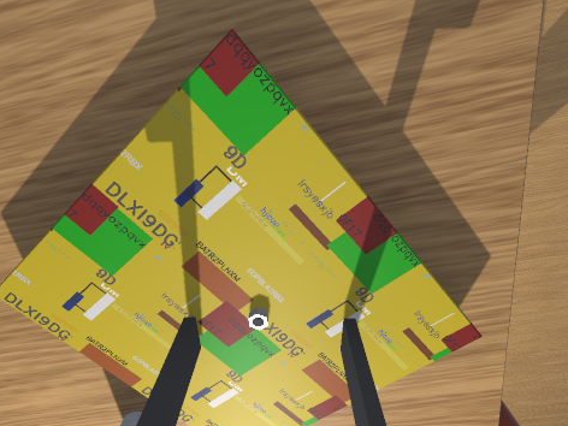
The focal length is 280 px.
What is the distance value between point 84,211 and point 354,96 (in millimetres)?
137

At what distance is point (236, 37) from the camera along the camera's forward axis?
10.2 cm

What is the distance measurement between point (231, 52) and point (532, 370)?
1539mm

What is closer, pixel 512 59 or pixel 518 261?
pixel 512 59

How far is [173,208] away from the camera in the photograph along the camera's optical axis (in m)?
0.129

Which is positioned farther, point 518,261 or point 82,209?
point 518,261

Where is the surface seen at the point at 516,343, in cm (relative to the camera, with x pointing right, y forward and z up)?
(84.7, 105.5, -47.5)

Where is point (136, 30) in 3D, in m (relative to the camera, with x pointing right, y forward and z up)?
(-0.065, 0.121, 0.080)

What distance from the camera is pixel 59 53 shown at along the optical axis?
12.4 cm

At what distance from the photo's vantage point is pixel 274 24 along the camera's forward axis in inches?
4.71

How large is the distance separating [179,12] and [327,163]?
0.091 meters

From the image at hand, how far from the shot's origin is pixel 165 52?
0.124 m

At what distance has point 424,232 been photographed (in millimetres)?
158

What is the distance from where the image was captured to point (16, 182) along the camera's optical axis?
0.149 metres

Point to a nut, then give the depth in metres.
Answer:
(258, 321), 0.152 metres

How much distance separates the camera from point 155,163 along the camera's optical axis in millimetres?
121

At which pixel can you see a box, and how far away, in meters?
(231, 249), 0.137 meters

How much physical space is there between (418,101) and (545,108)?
89.0 centimetres
